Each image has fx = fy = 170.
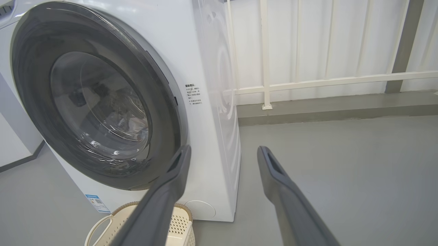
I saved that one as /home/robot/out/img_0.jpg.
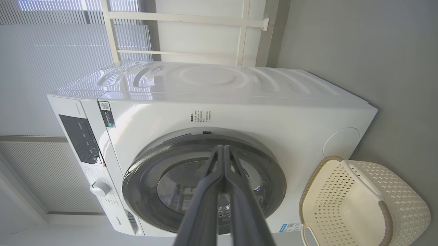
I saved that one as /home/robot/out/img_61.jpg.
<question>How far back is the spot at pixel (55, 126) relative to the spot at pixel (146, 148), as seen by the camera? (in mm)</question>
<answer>854</answer>
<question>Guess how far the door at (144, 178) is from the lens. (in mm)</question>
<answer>428</answer>
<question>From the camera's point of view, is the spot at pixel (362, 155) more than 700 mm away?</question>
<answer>No.</answer>
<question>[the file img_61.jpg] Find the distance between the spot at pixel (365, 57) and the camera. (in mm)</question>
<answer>470</answer>
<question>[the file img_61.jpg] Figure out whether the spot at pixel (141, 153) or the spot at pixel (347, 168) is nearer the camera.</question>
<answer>spot at pixel (347, 168)</answer>
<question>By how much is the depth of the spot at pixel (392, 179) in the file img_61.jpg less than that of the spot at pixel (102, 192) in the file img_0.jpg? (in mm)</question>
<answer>252</answer>
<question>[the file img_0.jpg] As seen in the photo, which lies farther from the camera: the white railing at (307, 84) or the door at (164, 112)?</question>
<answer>white railing</answer>
